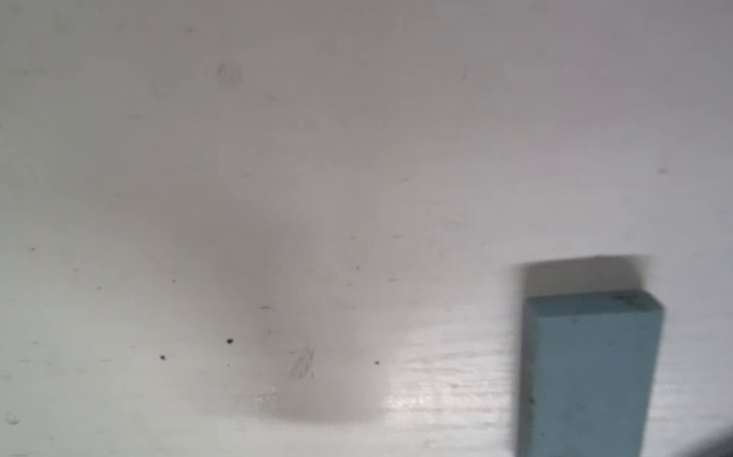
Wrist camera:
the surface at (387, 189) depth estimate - 104mm
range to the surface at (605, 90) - 97mm
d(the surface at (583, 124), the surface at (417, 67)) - 32mm
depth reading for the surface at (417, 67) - 97mm
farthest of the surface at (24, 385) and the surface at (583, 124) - the surface at (24, 385)
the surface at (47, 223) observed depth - 109mm
